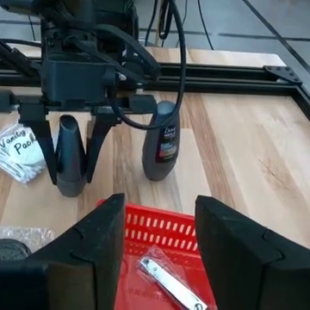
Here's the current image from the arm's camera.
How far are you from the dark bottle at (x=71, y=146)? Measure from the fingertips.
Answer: 20.1 centimeters.
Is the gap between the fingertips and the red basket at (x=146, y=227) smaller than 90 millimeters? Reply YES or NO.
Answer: NO.
